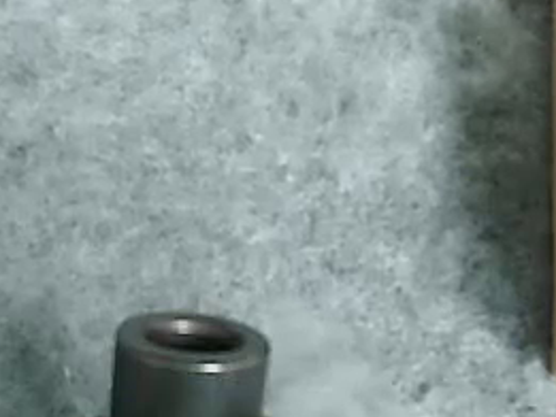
The scene depth at pixel column 405, row 309 is 183 millimetres.
The camera's distance to pixel column 318, row 407 comes out to 171 millimetres.
From where the picture was taken, pixel column 62, row 186 is about 185 millimetres away.
Pixel column 433, row 75 and pixel column 62, row 186 are 84 millimetres apart.
